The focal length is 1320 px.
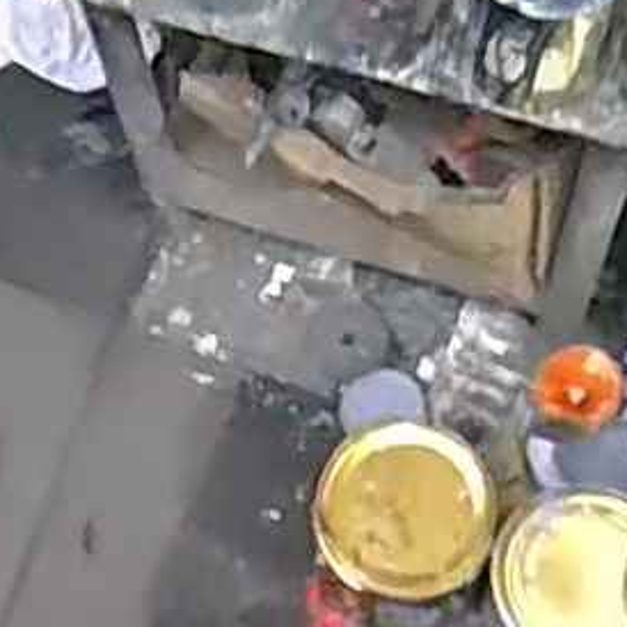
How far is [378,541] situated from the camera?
1.194 m

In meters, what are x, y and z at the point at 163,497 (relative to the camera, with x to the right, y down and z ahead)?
(-0.159, 0.195, 1.411)

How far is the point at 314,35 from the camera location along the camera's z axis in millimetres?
980

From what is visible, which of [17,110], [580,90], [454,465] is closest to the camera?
[580,90]

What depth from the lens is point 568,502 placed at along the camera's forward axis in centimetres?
119.6

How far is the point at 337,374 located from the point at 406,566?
0.338 m

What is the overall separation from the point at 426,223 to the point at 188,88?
284 millimetres

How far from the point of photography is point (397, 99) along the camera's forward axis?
1.214 meters

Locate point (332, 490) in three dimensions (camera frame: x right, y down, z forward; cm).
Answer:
(1.7, 16.0, 120.2)

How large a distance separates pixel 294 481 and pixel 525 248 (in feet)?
1.213

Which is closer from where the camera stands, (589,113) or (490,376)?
(589,113)

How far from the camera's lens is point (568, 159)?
1.129 metres

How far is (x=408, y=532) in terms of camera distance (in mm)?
1193

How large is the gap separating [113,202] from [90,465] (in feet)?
1.155

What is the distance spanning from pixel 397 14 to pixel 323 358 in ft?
1.997

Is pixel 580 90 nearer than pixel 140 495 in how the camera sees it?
Yes

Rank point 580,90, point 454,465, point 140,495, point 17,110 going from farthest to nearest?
point 17,110, point 140,495, point 454,465, point 580,90

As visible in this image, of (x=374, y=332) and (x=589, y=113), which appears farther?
(x=374, y=332)

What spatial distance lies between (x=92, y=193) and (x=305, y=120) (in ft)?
1.644

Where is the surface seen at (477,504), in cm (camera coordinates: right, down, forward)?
(14.6, 17.1, 119.4)

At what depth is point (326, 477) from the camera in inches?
47.63

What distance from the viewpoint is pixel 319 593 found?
1389 mm

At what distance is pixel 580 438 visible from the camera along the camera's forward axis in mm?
1412
